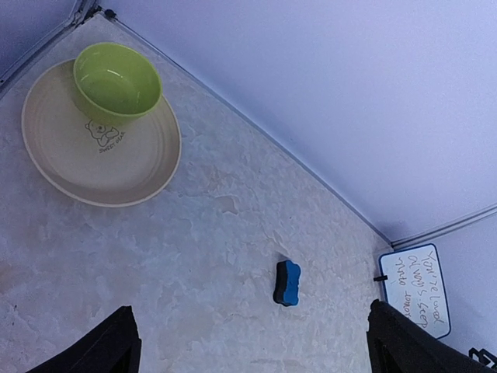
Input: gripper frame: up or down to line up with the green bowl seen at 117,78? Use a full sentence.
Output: In the gripper frame, pointing straight at the green bowl seen at 117,78 requires the gripper to move up.
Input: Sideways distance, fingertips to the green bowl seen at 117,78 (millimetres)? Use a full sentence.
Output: Measured sideways from the fingers, the position of the green bowl seen at 117,78 is 169 millimetres to the left.
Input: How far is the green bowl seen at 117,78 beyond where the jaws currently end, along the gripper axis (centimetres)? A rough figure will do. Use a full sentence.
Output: The along-axis distance from the fingertips to the green bowl seen at 117,78 works out to 27 centimetres.
